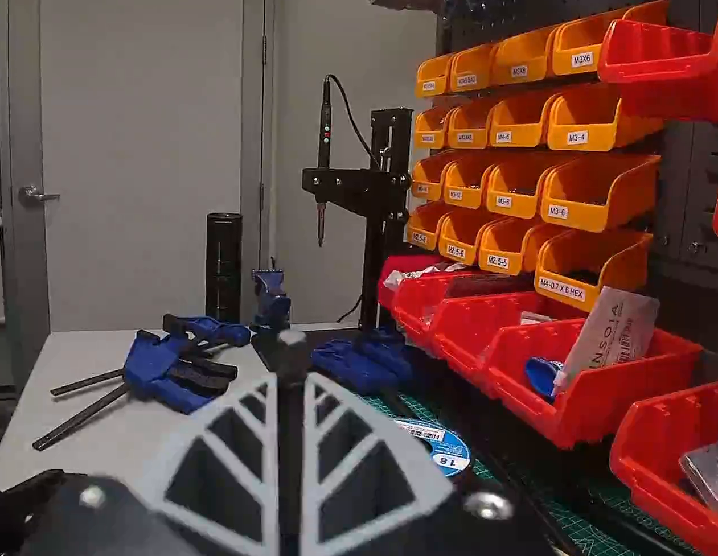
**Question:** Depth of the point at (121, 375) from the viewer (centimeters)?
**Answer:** 67.0

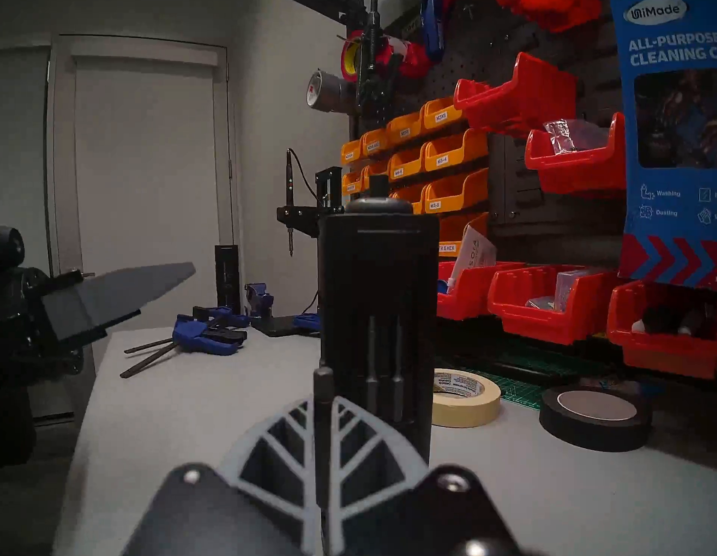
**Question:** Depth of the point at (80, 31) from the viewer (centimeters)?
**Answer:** 178.0

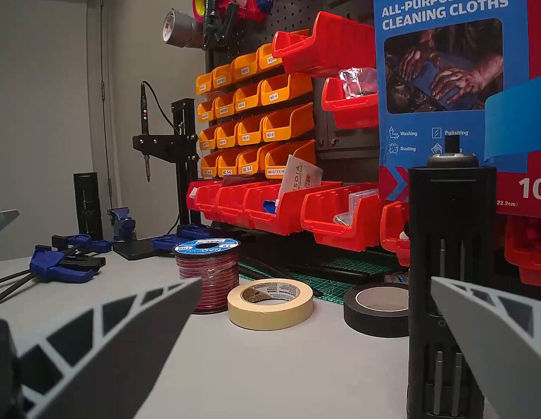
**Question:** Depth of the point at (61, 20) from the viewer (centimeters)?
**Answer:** 208.3

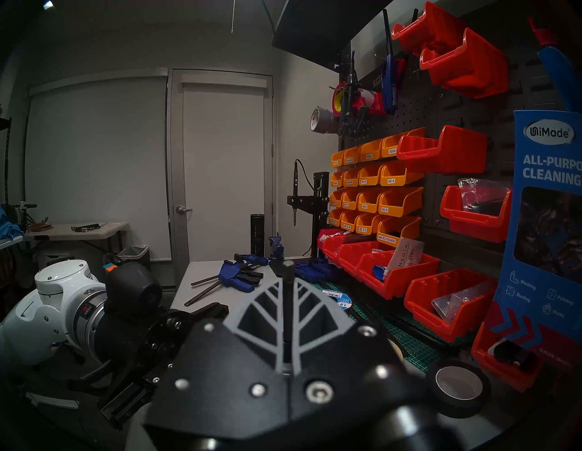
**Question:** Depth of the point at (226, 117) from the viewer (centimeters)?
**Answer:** 225.0

